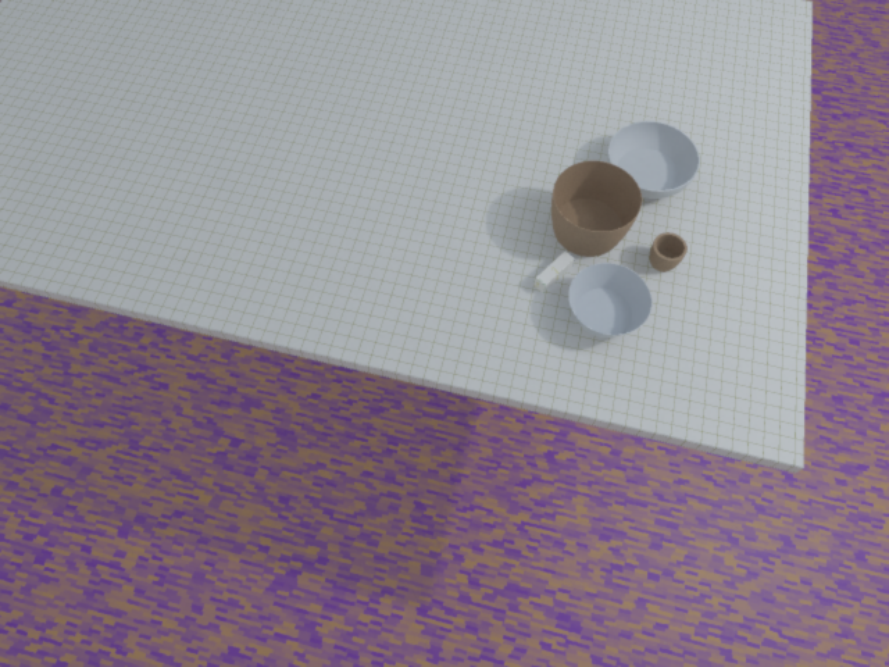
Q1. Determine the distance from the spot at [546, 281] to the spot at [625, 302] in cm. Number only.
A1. 14.0

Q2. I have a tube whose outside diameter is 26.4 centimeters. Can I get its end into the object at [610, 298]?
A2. no

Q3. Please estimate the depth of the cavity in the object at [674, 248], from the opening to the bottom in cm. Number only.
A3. 3.9

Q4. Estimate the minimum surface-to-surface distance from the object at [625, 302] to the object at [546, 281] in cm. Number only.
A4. 3.8

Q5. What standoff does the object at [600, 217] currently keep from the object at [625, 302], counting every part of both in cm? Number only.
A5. 3.4

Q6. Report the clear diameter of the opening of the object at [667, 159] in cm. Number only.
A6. 15.8

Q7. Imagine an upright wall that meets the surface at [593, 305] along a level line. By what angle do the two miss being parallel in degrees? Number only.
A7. 90

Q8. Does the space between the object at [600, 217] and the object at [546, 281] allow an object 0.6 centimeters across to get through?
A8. yes

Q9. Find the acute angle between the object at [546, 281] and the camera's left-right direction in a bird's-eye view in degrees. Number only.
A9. 45

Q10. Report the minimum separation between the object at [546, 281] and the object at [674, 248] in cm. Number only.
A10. 13.0

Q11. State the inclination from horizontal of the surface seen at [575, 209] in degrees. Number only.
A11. 1

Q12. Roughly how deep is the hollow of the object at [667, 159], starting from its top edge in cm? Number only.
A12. 4.6

